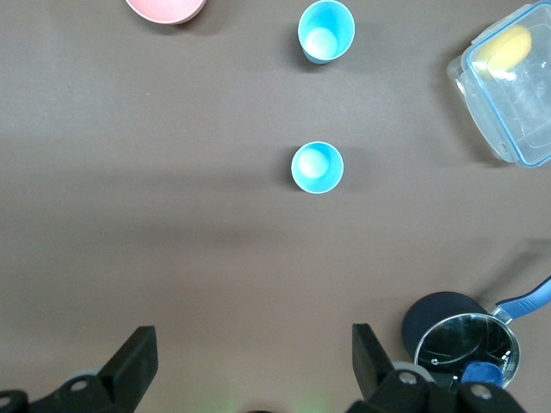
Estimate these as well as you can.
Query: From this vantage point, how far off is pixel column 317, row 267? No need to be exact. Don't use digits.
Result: Sixty-one centimetres.
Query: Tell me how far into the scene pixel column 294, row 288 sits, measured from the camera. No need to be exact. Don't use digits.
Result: Sixty-two centimetres.
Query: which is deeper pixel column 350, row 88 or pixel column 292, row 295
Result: Pixel column 292, row 295.
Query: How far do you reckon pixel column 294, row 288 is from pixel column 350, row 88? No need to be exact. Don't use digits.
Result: Thirty-seven centimetres.
